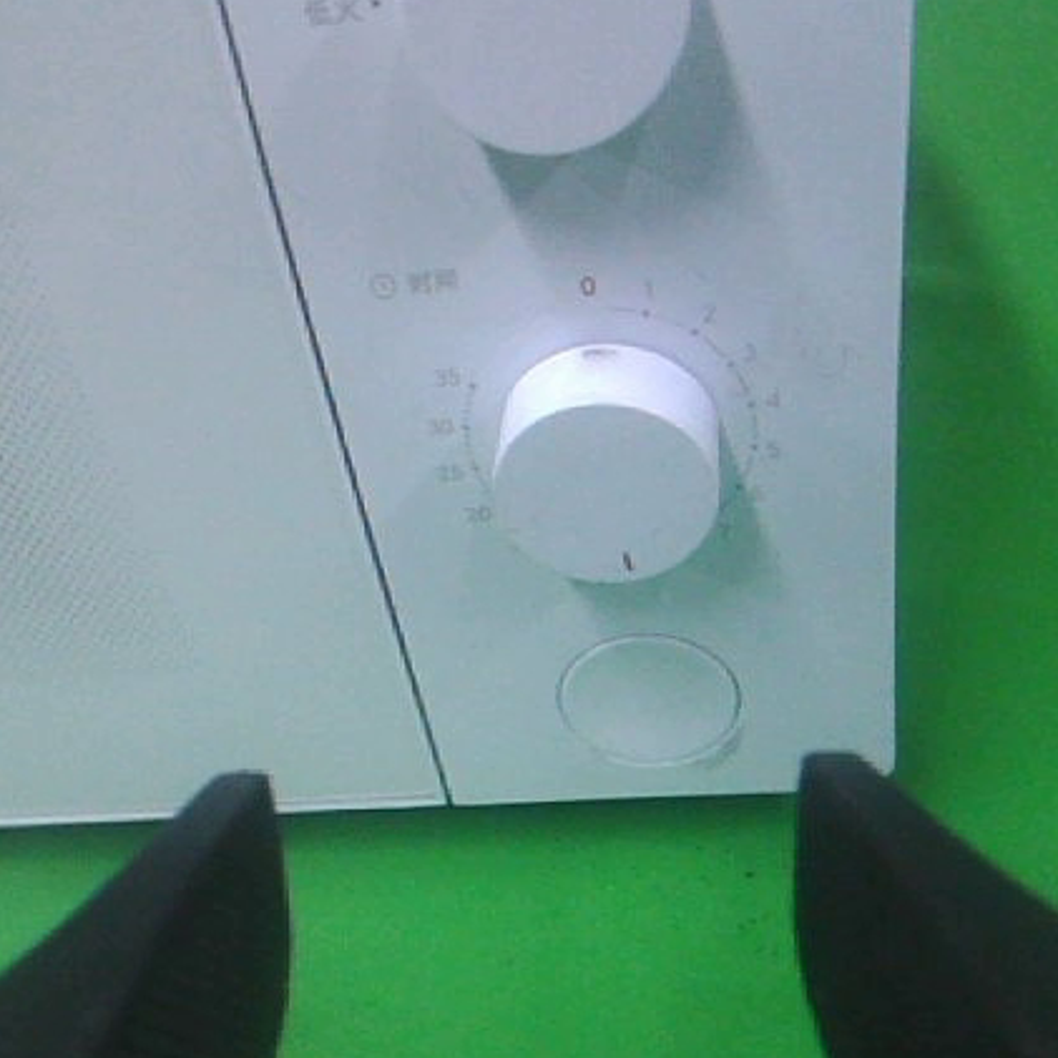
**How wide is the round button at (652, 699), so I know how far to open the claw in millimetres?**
35 mm.

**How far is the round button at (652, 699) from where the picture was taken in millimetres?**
245 mm.

